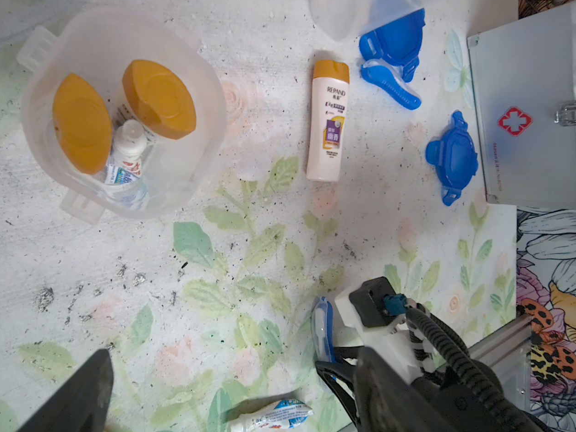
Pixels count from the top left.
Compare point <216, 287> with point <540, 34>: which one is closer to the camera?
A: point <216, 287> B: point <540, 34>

A: point <216, 287>

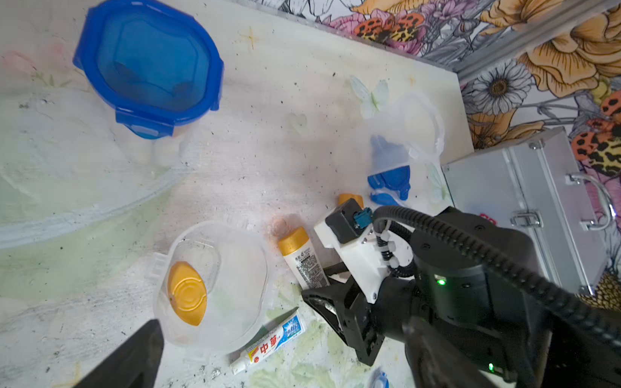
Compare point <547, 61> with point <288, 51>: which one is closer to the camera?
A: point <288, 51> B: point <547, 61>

A: point <288, 51>

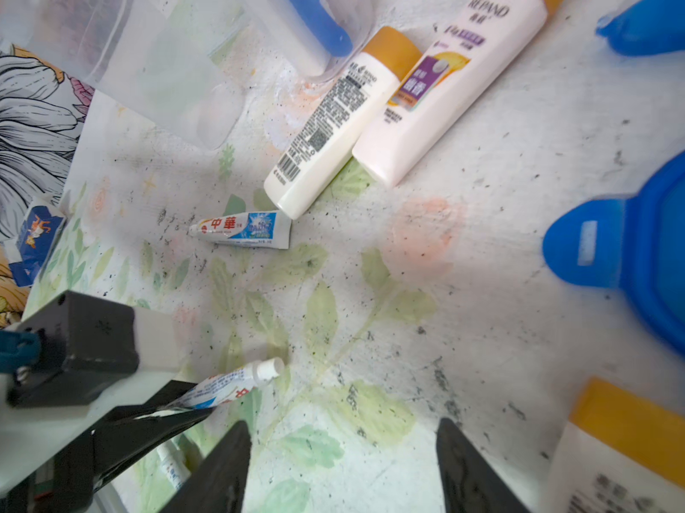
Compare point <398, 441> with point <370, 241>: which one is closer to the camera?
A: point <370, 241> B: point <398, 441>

B: point <398, 441>

